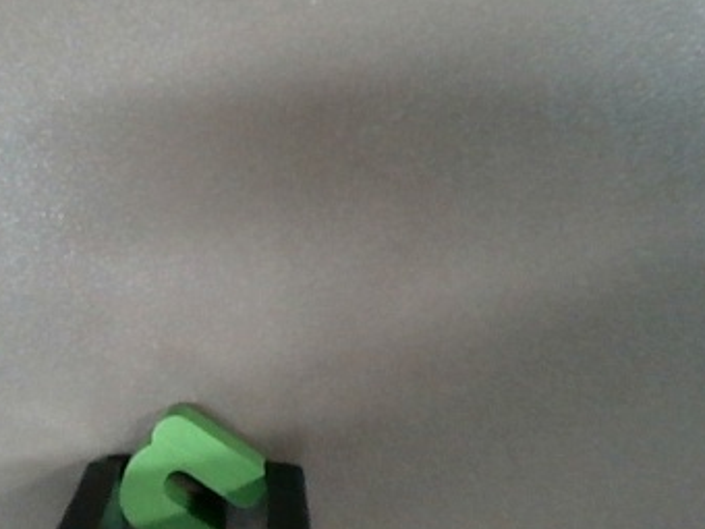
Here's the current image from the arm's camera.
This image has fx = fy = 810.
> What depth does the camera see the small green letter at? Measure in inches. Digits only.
6.1
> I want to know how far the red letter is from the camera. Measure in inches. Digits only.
no red letter in view
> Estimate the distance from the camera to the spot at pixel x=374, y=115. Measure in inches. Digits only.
6.0
